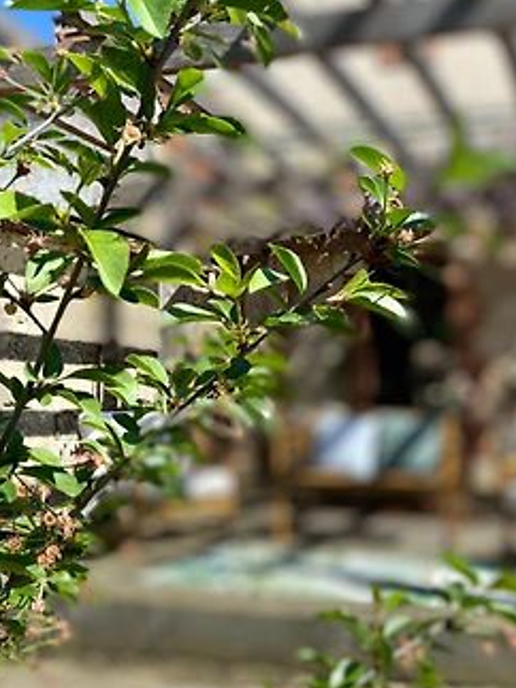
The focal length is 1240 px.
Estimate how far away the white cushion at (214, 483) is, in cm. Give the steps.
Endpoints: (184, 485), (238, 480)
Real size ≈ 35.9 cm
Size in the image = sqrt((238 - 184)^2 + (485 - 480)^2) = 54 px
Distance = focal length * real size / size in the image = 1240 * 35.9 / 54 = 824.4 cm
